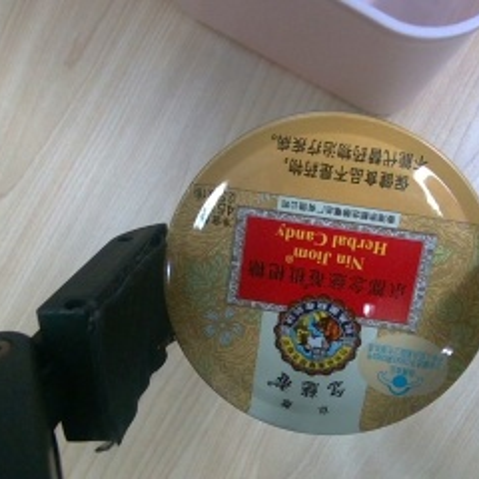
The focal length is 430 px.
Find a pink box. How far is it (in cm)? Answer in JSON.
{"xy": [368, 46], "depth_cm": 15.8}
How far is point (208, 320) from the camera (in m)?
0.091
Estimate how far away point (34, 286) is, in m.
0.271
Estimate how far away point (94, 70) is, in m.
0.255
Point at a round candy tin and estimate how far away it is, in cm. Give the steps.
Position in the image: (334, 250)
Opposite edges: (331, 114), (331, 432)
Span in the image = 432 - 114 = 318 px
Real span ≈ 6.5 cm
Depth = focal length · real span / span in the image = 430 · 6.5 / 318 = 8.8 cm
